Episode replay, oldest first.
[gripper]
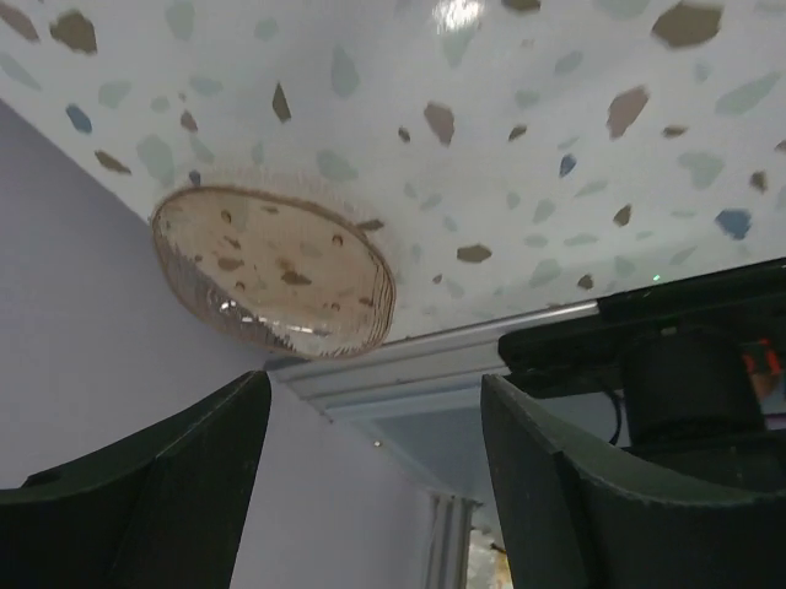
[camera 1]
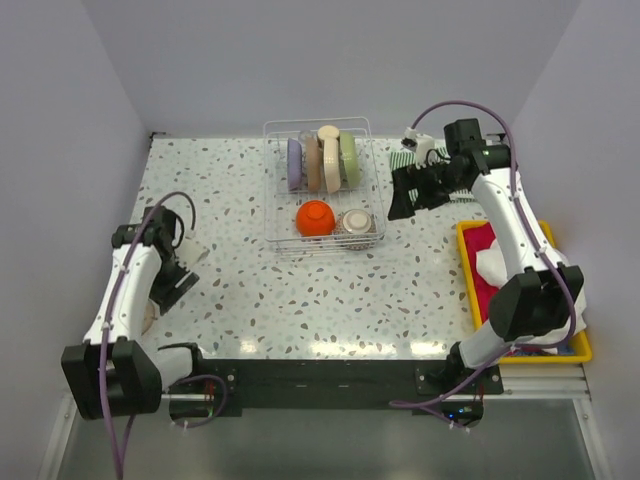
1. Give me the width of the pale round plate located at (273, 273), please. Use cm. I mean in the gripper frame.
14.6 cm
